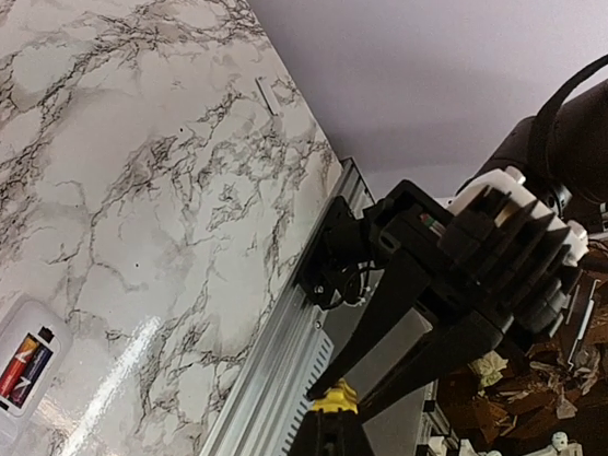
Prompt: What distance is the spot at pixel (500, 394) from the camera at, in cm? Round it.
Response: 278 centimetres

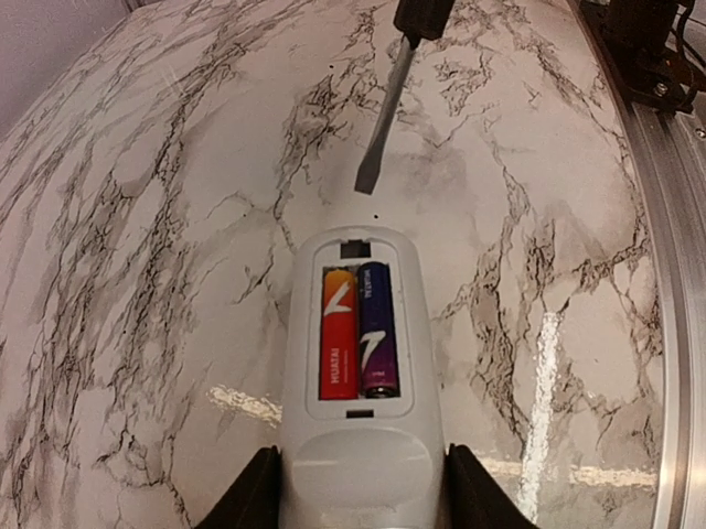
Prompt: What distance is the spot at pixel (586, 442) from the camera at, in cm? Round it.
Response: 12 centimetres

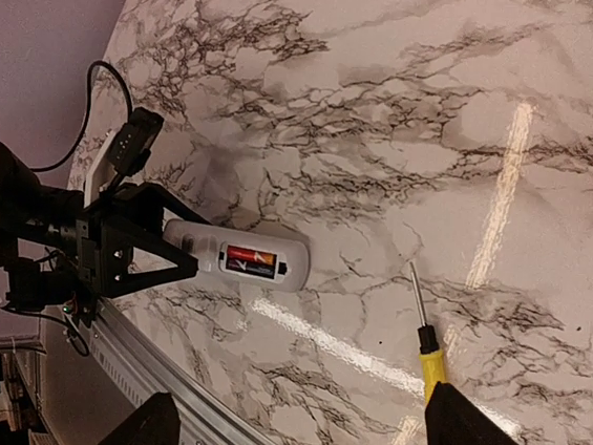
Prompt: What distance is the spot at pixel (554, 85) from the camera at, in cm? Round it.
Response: 21 centimetres

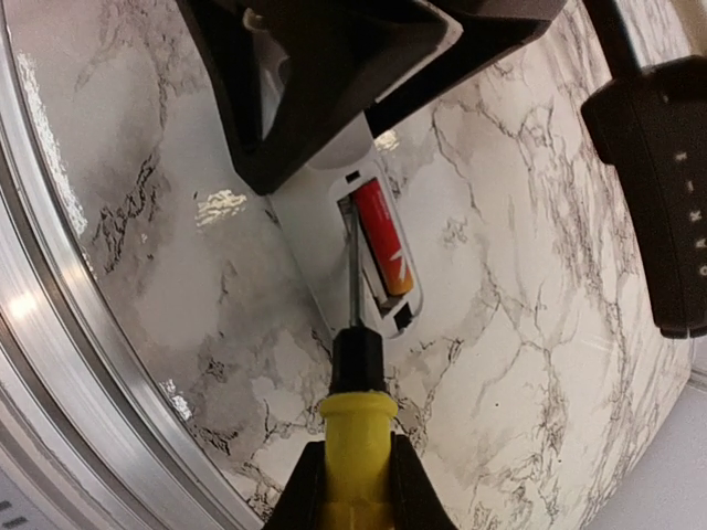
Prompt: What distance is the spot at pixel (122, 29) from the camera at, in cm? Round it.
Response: 10 centimetres

